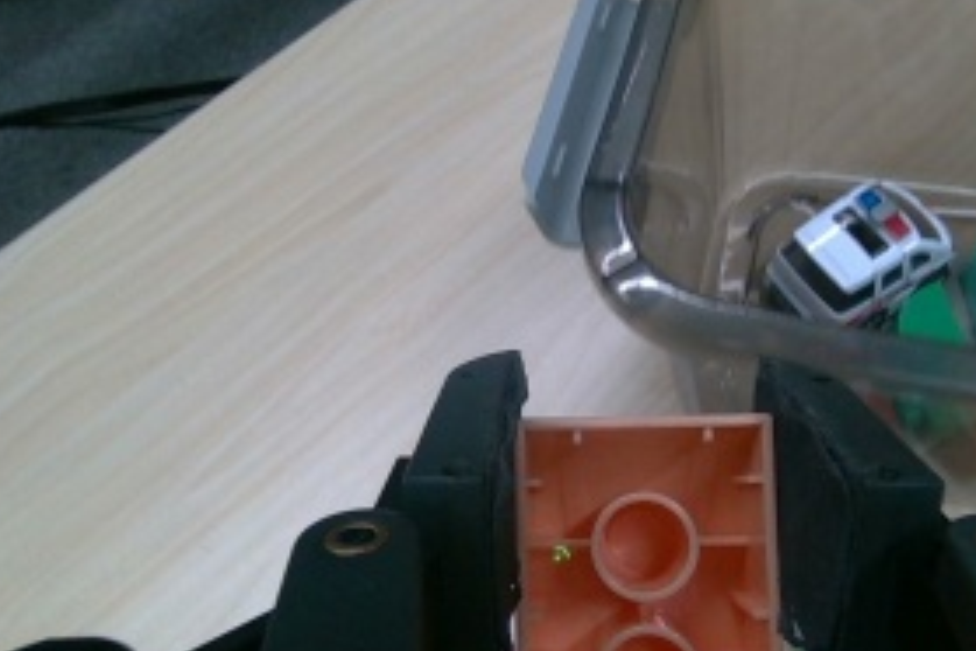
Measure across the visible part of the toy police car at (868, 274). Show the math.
Real size ~ 4.4 cm
Endpoints: (821, 210), (894, 309)
Apparent size = sqrt((894 - 821)**2 + (309 - 210)**2) = 123 px
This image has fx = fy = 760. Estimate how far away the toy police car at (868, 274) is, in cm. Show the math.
Depth = focal length * real size / apparent size = 760 * 4.4 / 123 = 27.2 cm
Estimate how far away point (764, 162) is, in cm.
31.5
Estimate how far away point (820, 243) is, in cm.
25.5
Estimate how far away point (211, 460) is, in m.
0.301
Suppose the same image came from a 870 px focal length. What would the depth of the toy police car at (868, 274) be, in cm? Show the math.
Depth = focal length * real size / apparent size = 870 * 4.4 / 123 = 31.1 cm
